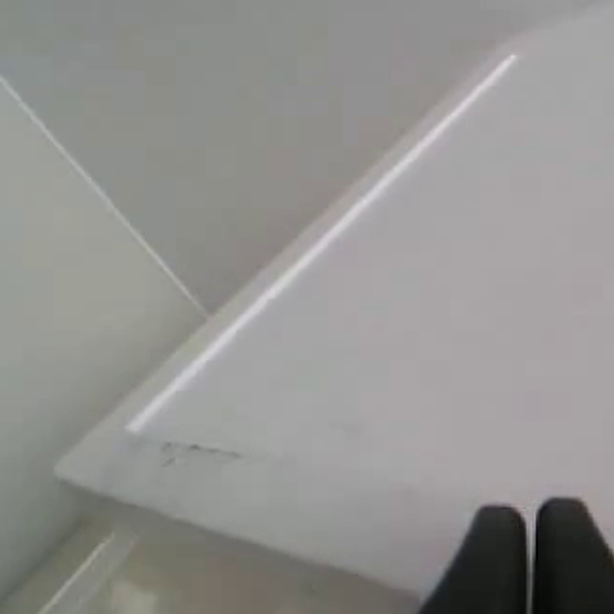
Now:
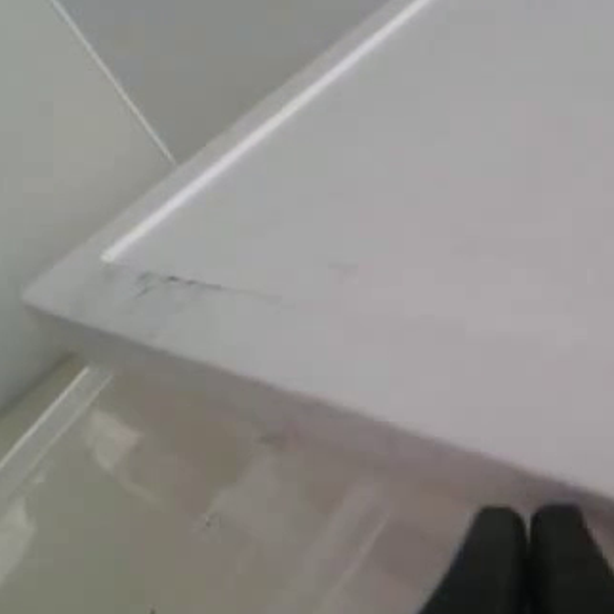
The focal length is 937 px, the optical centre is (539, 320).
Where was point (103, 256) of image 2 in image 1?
[129, 426]
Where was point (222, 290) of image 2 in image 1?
[238, 457]
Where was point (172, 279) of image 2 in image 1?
[193, 447]
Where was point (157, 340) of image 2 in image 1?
[179, 511]
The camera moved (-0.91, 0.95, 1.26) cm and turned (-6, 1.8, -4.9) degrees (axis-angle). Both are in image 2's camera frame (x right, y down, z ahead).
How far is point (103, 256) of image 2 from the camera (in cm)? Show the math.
Same point in image 1: (129, 426)
Lens distortion: small
Without the rotation = (129, 426) rotated by (6, -1.8, 4.9) degrees = (92, 291)
Shift in y = 291 − 256 = 35 px
Pixels from centre = 291 − 320 = -29 px
Depth = (focal length × move down − pixels from centre × move ahead) ÷ shift = (937 × 0.95 − (-29) × 1.26) ÷ 35 = (890.15 − (-36.54)) ÷ 35 = 926.69 ÷ 35 = 26.5 cm
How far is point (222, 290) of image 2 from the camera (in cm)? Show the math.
Same point in image 1: (238, 457)
Lens distortion: small
Without the rotation = (238, 457) rotated by (6, -1.8, 4.9) degrees = (201, 332)
Shift in y = 332 − 290 = 42 px
Pixels from centre = 332 − 320 = 12 px
Depth = (focal length × move down − pixels from centre × move ahead) ÷ shift = (937 × 0.95 − 12 × 1.26) ÷ 42 = (890.15 − 15.12) ÷ 42 = 875.03 ÷ 42 = 20.8 cm
